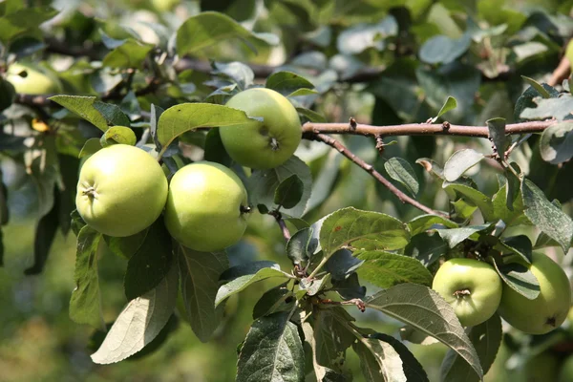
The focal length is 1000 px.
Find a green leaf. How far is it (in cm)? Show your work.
Pixel: (427, 317)
Opposite edges: (386, 289), (482, 371)
Size in the image = √((482 − 386)² + (371 − 289)²) = 126 px
True size ≈ 8.9 cm
Depth = focal length × true size / size in the image = 1000 × 8.9 / 126 = 70.6 cm
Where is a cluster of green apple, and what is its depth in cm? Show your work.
Pixel: (194, 185)
Opposite edges: (87, 222), (301, 134)
Size in the image = √((301 − 87)² + (222 − 134)²) = 231 px
True size ≈ 16.3 cm
Depth = focal length × true size / size in the image = 1000 × 16.3 / 231 = 70.6 cm
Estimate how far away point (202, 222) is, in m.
0.702
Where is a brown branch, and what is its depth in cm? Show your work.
Pixel: (419, 129)
Opposite edges: (303, 129), (555, 121)
Size in the image = √((555 − 303)² + (129 − 121)²) = 252 px
True size ≈ 18.9 cm
Depth = focal length × true size / size in the image = 1000 × 18.9 / 252 = 75.0 cm
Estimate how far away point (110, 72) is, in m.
0.965
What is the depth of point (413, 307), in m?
0.711
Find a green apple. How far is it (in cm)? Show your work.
Pixel: (120, 190)
Opposite edges: (89, 224), (152, 158)
Size in the image = √((152 − 89)² + (224 − 158)²) = 91 px
True size ≈ 6.3 cm
Depth = focal length × true size / size in the image = 1000 × 6.3 / 91 = 69.2 cm
